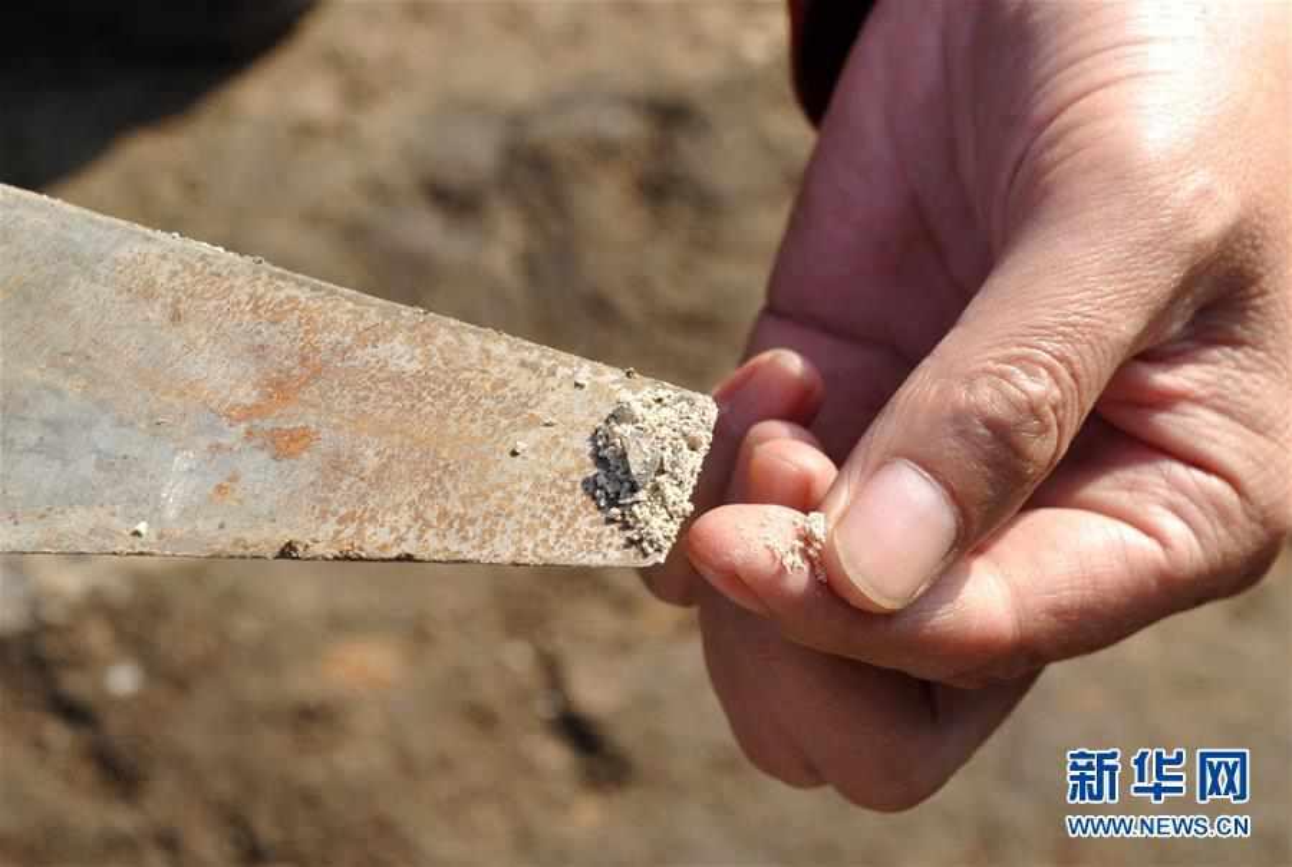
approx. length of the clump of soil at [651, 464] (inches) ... 0.7
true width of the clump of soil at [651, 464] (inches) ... 0.5
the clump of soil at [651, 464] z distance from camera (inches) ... 9.4
